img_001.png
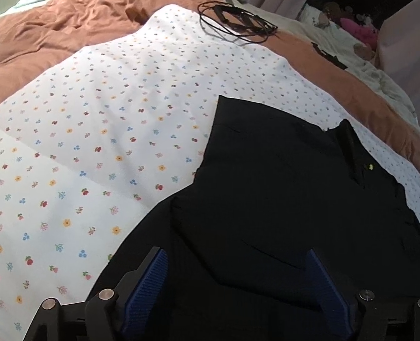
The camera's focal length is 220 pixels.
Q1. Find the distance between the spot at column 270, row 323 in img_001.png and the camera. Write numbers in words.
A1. fourteen centimetres

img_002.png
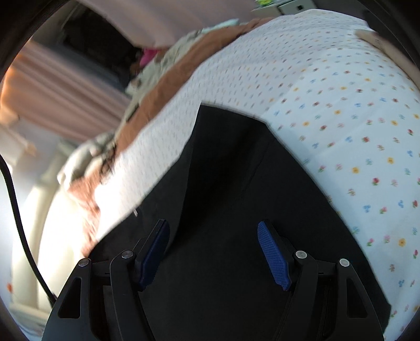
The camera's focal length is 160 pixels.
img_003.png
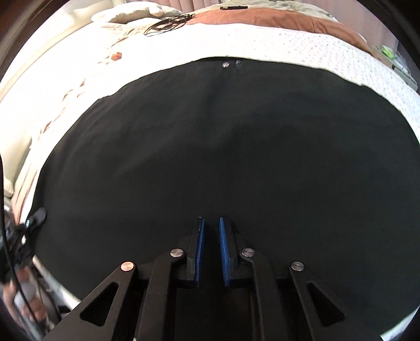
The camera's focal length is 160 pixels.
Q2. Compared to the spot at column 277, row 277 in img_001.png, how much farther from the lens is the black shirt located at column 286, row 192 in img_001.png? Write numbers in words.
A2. seven centimetres

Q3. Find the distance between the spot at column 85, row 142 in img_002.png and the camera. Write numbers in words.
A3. one hundred thirty centimetres

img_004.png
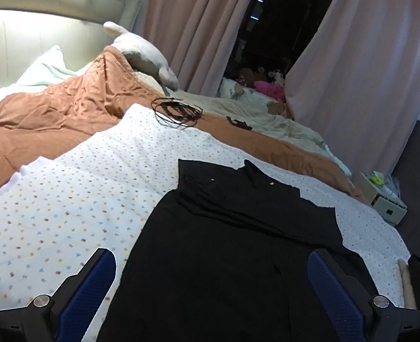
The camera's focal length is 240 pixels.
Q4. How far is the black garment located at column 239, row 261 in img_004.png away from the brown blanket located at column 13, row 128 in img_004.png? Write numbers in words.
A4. seventy-six centimetres

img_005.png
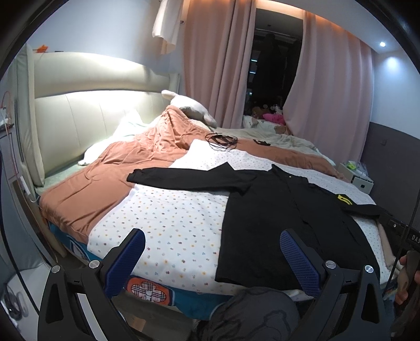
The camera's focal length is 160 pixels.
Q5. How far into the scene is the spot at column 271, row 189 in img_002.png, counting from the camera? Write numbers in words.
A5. fifteen centimetres

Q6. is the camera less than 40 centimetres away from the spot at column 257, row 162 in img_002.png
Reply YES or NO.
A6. YES

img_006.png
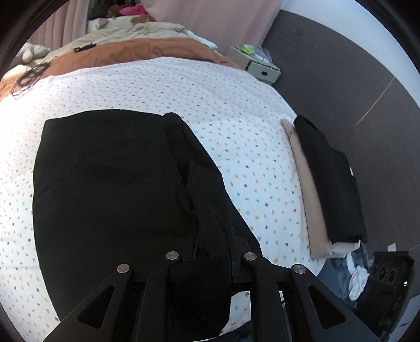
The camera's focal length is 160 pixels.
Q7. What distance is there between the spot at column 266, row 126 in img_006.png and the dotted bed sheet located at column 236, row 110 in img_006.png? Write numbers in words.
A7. ten centimetres

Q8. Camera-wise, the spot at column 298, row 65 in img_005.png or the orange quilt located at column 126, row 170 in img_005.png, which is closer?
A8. the orange quilt located at column 126, row 170 in img_005.png

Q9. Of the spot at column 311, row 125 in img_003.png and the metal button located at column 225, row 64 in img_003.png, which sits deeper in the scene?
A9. the metal button located at column 225, row 64 in img_003.png

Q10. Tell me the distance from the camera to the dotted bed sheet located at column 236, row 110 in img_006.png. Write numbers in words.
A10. forty-two centimetres

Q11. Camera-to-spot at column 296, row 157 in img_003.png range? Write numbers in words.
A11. thirteen centimetres

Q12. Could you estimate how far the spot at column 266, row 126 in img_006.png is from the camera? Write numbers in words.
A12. forty-two centimetres

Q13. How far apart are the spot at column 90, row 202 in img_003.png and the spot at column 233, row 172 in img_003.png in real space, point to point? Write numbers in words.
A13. fifteen centimetres

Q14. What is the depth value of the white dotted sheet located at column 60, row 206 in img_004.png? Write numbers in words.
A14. thirty-nine centimetres

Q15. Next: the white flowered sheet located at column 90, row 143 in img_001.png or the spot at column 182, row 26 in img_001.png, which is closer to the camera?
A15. the white flowered sheet located at column 90, row 143 in img_001.png

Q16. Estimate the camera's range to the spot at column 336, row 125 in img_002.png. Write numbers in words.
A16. thirteen centimetres

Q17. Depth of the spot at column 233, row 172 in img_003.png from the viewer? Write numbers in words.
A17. thirteen centimetres

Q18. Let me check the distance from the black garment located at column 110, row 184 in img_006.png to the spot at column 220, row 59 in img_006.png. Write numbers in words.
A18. eighty-four centimetres

